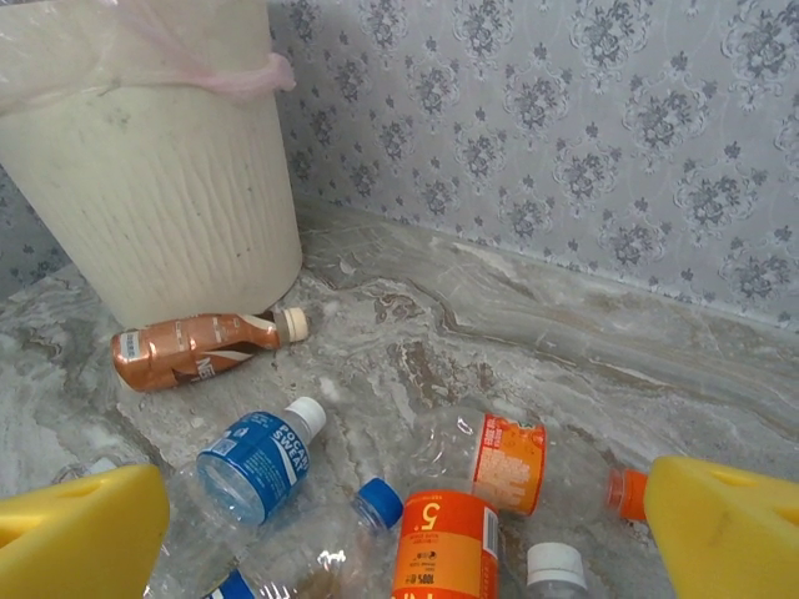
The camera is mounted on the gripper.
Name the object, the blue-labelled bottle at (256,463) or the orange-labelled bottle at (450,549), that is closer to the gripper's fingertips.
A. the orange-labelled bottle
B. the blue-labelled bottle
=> A
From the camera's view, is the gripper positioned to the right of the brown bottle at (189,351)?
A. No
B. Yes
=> B
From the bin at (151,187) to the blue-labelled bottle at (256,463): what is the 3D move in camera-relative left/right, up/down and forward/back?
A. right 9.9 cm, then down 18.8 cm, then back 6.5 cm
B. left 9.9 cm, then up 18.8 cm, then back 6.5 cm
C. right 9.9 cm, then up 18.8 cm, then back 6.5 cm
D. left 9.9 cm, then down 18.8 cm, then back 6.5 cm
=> A
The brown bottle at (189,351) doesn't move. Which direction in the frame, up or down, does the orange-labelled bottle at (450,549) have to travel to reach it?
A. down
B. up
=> B
